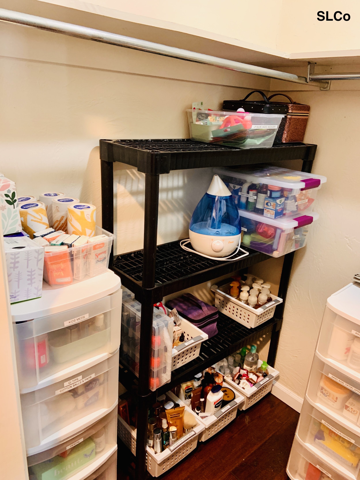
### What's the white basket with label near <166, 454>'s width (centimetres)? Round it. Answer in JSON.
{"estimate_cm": 23}

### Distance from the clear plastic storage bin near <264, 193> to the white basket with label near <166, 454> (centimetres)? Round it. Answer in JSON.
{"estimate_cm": 92}

